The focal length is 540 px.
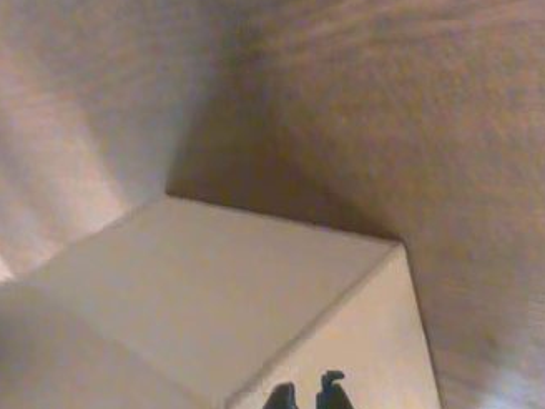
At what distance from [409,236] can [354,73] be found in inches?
2.69

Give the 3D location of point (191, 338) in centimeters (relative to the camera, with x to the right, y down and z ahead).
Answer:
(-2.9, 4.9, 20.1)

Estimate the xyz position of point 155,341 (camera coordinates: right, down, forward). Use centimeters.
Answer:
(-4.3, 5.1, 20.5)

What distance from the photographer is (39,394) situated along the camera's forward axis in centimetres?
19.4

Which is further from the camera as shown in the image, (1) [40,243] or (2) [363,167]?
(1) [40,243]

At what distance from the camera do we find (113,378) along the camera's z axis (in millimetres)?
191

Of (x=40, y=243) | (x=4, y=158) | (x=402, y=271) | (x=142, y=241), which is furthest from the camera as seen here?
(x=40, y=243)

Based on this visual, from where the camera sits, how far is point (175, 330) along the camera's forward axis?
8.20 inches

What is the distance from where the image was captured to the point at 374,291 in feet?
0.67

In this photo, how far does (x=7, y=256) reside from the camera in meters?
0.95

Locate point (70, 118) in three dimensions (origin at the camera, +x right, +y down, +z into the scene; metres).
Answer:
(-0.147, -0.063, 0.408)

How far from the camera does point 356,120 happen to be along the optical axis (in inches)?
7.91

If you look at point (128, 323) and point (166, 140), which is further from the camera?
point (166, 140)

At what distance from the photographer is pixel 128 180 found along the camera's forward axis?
15.27 inches

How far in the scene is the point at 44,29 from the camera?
359 mm

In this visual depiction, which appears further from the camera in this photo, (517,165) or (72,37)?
(72,37)

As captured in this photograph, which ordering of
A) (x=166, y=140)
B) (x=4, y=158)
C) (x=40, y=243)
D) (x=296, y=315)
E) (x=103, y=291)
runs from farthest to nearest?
(x=40, y=243) > (x=4, y=158) > (x=166, y=140) > (x=103, y=291) > (x=296, y=315)

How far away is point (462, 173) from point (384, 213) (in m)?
0.04

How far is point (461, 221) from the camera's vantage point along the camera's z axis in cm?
18.9

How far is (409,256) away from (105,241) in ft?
0.57

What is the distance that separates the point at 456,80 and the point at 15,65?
1.247 feet

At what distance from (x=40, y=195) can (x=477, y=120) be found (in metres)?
0.52

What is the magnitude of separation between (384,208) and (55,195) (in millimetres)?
413
